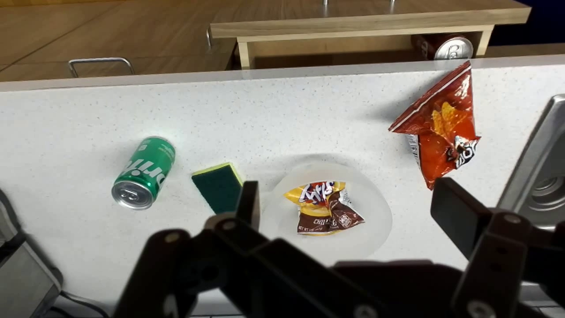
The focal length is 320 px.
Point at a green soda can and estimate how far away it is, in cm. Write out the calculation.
Location: (145, 172)
Endpoints: (124, 206), (168, 141)
Size in the image = sqrt((168 - 124)^2 + (206 - 141)^2) = 78 px
Physical size ≈ 11.1 cm
Distance = focal length * physical size / size in the image = 320 * 11.1 / 78 = 45.5 cm
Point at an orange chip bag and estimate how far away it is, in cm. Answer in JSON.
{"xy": [445, 127], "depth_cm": 41.6}
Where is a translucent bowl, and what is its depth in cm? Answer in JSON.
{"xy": [374, 225], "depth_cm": 52.1}
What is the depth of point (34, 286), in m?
0.640
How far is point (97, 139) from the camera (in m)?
0.499
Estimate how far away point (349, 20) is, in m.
0.438
